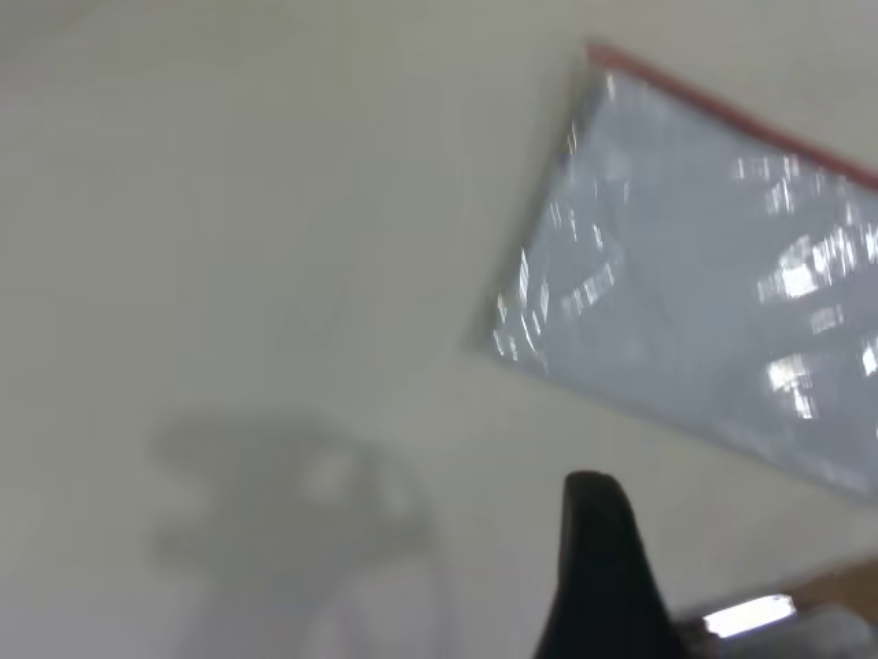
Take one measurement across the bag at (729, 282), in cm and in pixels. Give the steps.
Real span ≈ 22.2 cm
Edges: (671, 423), (790, 137)
Span in pixels = √((790 - 671)² + (423 - 137)²) = 310 px
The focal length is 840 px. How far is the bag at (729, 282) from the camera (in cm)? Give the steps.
Depth = focal length · real span / span in pixels = 840 · 22.2 / 310 = 60.2 cm
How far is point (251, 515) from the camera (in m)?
0.533
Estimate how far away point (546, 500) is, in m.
0.565
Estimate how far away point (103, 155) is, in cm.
54.1
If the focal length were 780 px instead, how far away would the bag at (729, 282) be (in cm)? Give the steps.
Depth = focal length · real span / span in pixels = 780 · 22.2 / 310 = 55.9 cm
